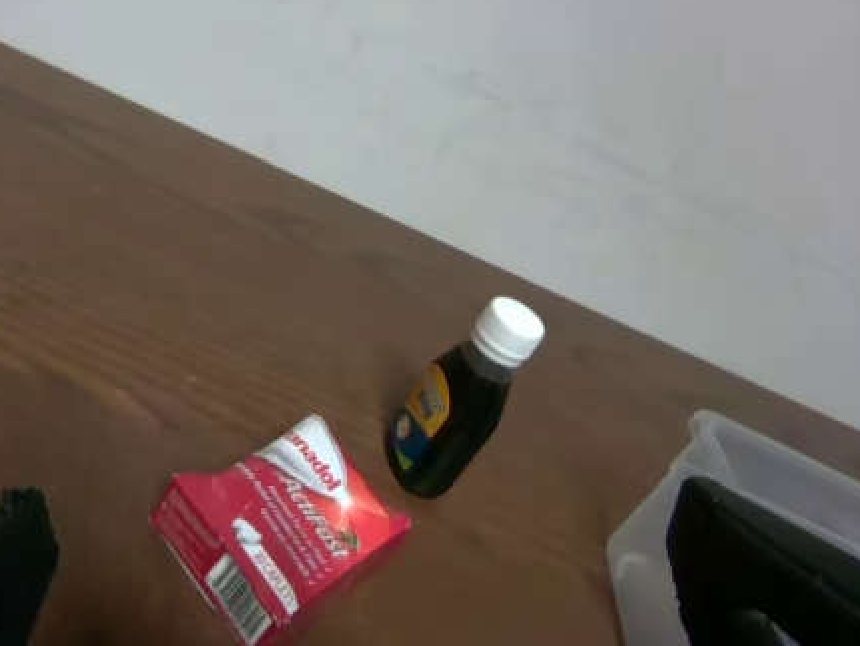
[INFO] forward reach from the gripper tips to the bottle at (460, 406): 19.1 cm.
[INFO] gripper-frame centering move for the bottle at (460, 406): 5.6 cm to the right and 12.1 cm down.
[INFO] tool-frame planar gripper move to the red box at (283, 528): 2.4 cm to the left and 12.3 cm down.
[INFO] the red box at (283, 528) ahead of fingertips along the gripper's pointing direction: 11.5 cm.
